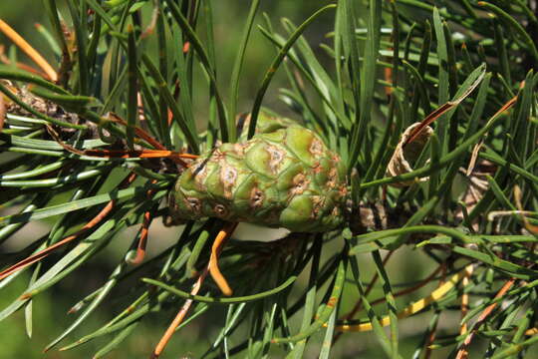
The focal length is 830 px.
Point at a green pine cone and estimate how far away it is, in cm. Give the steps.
Location: (266, 182)
Opposite edges: (176, 186), (344, 179)
Apparent size = sqrt((344 - 176)^2 + (186 - 179)^2) = 168 px
Real size ≈ 3.9 cm
Distance from the camera = focal length * real size / apparent size = 830 * 3.9 / 168 = 19.3 cm
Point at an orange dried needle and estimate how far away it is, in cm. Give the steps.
Location: (143, 231)
Opposite edges: (137, 263), (154, 179)
Apparent size = sqrt((154 - 137)^2 + (263 - 179)^2) = 86 px
Real size ≈ 2.1 cm
Distance from the camera = focal length * real size / apparent size = 830 * 2.1 / 86 = 20.3 cm
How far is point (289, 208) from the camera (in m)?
0.19
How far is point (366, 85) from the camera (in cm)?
18.8
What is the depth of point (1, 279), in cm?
19.5
